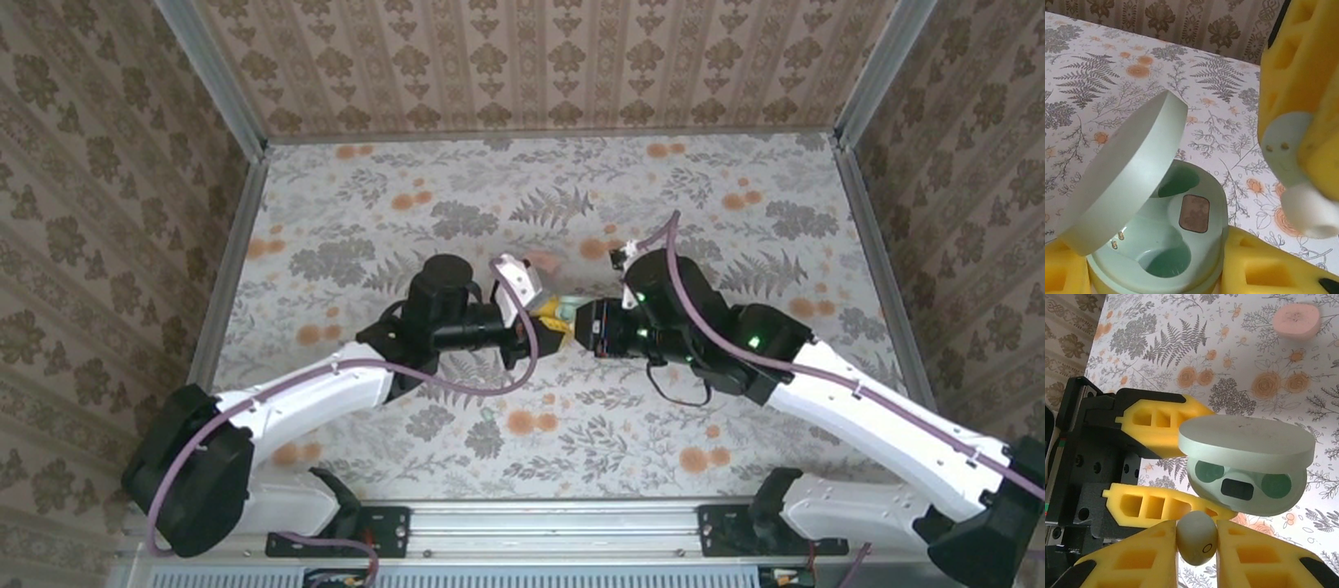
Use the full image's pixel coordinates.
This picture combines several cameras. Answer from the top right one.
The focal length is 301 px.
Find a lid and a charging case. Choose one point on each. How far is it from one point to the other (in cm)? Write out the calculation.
Lid: at (1130, 176), depth ≈ 6.0 cm
Charging case: at (1130, 276), depth ≈ 7.0 cm
Offset across the image ≈ 2.5 cm
Depth offset = 7.0 − 6.0 = 1.0 cm
Total distance = √(offset across the image² + depth offset²) = √(2.5² + 1.0²) = 2.7 cm
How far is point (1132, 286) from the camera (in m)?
0.068
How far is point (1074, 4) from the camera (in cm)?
69.3
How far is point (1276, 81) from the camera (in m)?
0.081
